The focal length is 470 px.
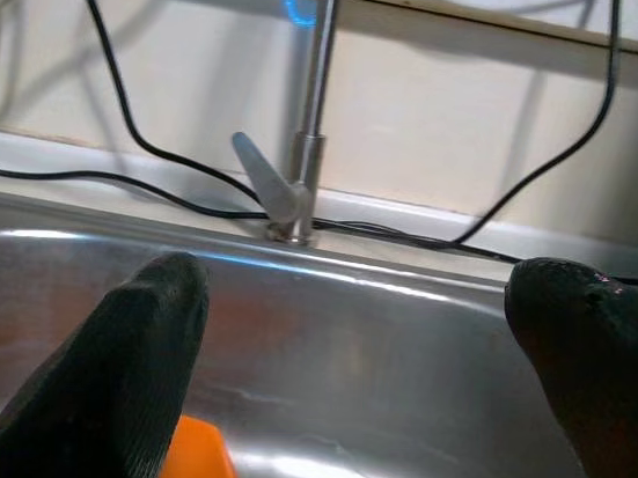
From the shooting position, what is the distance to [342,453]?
0.38 m

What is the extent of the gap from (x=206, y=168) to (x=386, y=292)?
0.18 metres

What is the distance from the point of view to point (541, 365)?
88 mm

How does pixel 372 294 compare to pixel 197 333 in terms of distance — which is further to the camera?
pixel 372 294

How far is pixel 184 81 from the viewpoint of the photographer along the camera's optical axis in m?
0.42

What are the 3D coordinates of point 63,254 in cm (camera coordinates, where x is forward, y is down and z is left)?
(33.9, 1.1, 18.6)

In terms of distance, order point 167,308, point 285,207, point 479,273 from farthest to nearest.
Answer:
1. point 479,273
2. point 285,207
3. point 167,308

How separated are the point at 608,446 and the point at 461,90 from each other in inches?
15.24

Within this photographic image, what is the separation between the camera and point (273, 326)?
35.9 cm

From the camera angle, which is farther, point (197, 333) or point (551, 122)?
point (551, 122)

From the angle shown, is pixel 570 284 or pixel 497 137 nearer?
pixel 570 284

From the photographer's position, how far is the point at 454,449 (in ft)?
1.18

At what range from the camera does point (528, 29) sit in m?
0.38

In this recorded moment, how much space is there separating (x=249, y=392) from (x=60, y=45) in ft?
1.14

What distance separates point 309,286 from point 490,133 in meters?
0.22

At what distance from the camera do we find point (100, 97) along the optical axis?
430 mm

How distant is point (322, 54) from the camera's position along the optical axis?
341 mm

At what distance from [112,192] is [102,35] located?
0.500 ft

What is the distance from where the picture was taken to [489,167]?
0.43m

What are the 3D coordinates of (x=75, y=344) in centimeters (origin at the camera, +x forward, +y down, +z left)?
(6.6, 1.5, 3.4)

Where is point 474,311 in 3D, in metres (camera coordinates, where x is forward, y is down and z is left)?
(0.342, 0.054, -0.115)

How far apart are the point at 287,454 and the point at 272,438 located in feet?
0.06

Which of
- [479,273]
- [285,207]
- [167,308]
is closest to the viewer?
[167,308]
